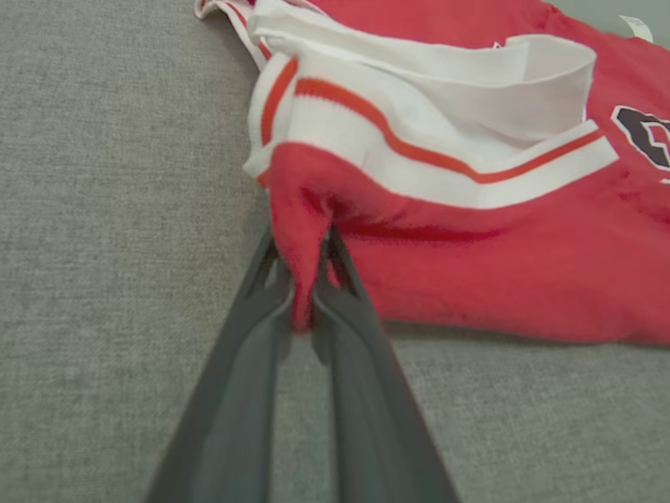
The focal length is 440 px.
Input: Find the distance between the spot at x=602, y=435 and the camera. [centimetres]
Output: Approximately 13.7 cm.
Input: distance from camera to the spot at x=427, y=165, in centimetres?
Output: The camera is 12.9 cm from the spot at x=427, y=165.
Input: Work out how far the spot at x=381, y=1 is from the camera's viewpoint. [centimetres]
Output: Roughly 23.2 cm from the viewpoint.
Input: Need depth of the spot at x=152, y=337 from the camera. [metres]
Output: About 0.108 m from the camera.
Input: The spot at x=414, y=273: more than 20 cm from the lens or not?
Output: No
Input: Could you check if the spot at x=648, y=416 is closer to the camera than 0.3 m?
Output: Yes
